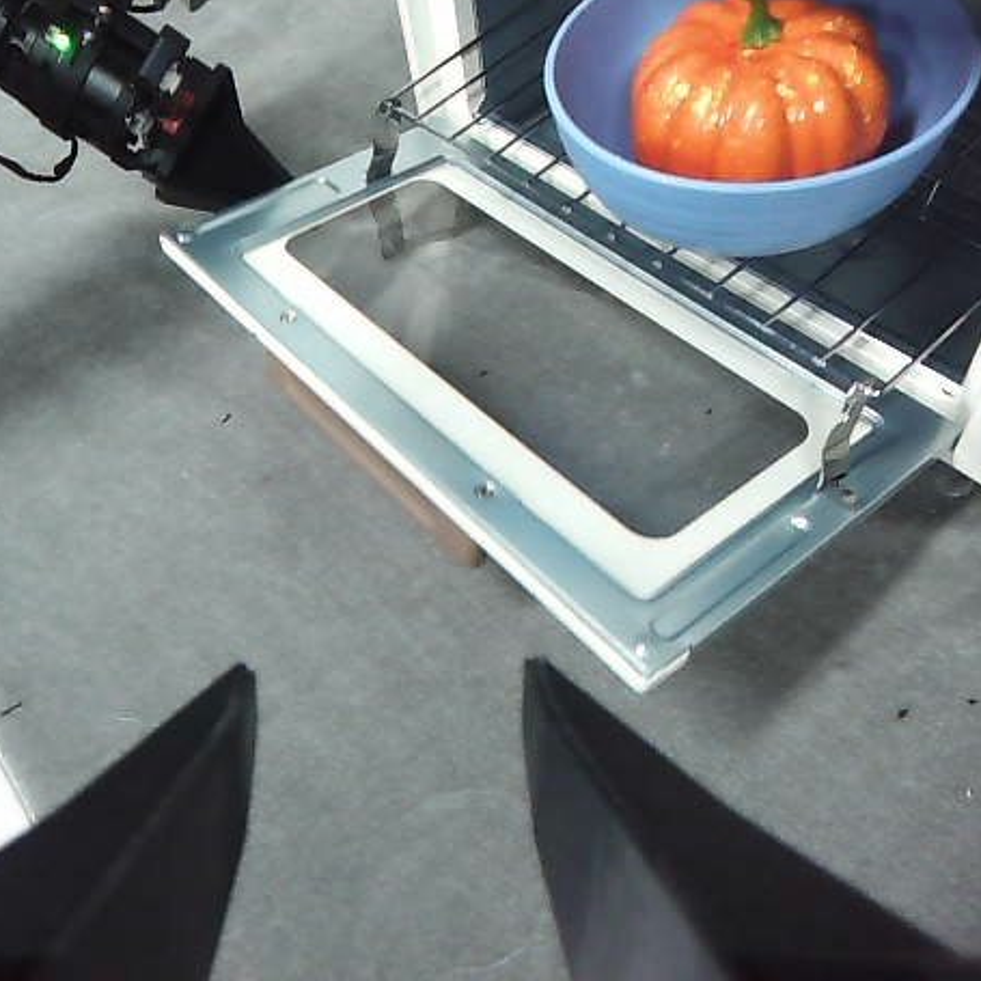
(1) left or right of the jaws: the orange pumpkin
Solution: right
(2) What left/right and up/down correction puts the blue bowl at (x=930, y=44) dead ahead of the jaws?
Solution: right: 17.2 centimeters, up: 8.3 centimeters
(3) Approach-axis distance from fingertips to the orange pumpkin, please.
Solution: 22.7 centimeters
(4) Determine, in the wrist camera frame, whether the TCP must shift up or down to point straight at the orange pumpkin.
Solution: up
